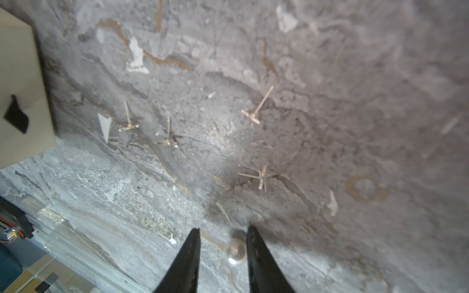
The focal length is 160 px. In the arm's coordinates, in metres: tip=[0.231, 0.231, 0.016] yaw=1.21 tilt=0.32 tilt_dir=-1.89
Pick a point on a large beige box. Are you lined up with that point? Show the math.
Large beige box: pixel (31, 106)
Where the gripper would land: (230, 226)
Error right in the image: about -0.118 m
Error up in the image: about 0.063 m
Image right, in the arm's axes = (cos(yaw), sin(yaw)) = (cos(1.21), sin(1.21)) = (0.353, 0.936)
Image up, in the arm's axes = (-sin(yaw), cos(yaw)) = (-0.936, 0.353)
Move = error right * image right + error up * image up = -0.118 * (0.353, 0.936) + 0.063 * (-0.936, 0.353) = (-0.101, -0.088) m
Goal = tip + move = (0.231, 0.231) + (-0.101, -0.088) = (0.130, 0.143) m
Distance to move = sqrt((-0.101)^2 + (-0.088)^2) = 0.134 m
Lined up (within 0.02 m)? 0.134 >= 0.02, so no
